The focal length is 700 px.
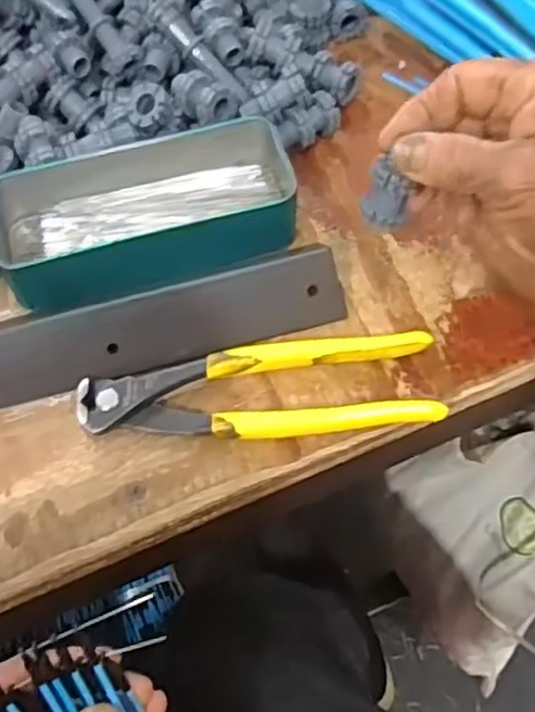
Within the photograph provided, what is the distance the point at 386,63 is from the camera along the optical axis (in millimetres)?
460

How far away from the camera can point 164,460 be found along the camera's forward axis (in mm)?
321

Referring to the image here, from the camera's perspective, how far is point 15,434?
33.0 cm

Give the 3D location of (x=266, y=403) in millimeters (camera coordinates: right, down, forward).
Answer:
(-1, 23, 333)

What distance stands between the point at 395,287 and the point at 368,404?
0.072 metres

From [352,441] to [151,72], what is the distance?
24.8 centimetres

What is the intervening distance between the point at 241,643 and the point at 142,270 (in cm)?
21.7

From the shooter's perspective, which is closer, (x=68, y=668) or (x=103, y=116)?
(x=68, y=668)

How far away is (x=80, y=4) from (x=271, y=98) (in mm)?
130

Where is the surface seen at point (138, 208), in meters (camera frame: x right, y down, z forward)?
(-0.074, -0.082, 0.402)

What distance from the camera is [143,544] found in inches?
11.97

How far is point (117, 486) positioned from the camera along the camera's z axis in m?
0.313

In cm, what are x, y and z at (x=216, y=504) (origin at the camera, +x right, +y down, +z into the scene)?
(-2.4, 6.7, 31.0)

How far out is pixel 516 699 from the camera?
37.75 inches

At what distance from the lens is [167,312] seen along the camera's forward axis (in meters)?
0.347

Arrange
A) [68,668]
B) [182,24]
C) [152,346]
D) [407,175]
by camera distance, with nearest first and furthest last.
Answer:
1. [68,668]
2. [407,175]
3. [152,346]
4. [182,24]

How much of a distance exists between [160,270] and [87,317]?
0.059 meters

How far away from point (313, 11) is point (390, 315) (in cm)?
21.5

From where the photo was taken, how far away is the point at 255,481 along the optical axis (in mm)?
315

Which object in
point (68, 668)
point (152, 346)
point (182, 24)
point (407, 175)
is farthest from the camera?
point (182, 24)

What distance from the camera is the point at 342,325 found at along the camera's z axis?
35.7 centimetres

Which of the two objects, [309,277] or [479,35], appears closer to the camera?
[309,277]
